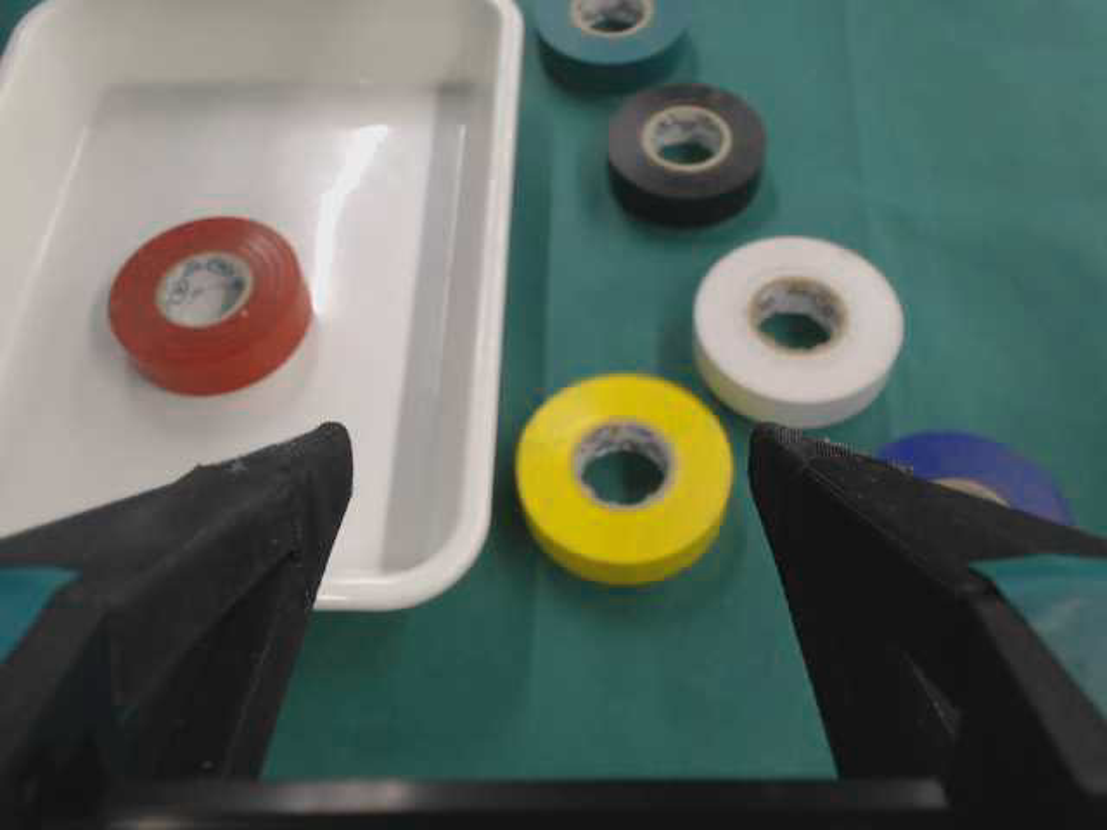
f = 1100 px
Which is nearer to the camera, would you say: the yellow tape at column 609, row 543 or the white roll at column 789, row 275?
I'd say the yellow tape.

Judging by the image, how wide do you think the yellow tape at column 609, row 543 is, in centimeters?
It measures about 7.3 cm.

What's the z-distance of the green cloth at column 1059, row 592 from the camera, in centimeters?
Depth: 9.6 cm.

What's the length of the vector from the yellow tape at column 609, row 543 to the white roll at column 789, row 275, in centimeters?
It's about 13.2 cm.

